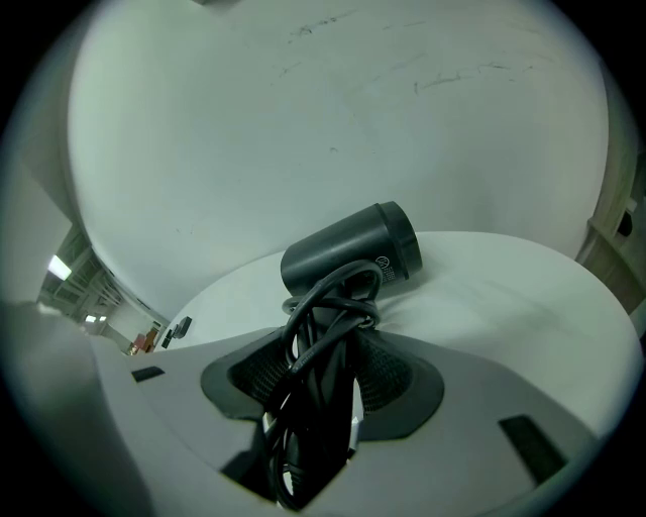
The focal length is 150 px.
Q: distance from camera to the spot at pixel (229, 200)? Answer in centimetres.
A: 29.6 cm
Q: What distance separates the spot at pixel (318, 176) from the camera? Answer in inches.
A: 9.6 in
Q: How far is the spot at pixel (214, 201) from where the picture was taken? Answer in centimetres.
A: 30.1 cm
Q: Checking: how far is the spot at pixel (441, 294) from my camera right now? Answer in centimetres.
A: 11.7 cm
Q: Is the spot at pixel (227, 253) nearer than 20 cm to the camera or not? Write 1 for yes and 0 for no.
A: 0
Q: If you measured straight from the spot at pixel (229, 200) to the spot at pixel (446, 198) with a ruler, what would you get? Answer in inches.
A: 17.3 in
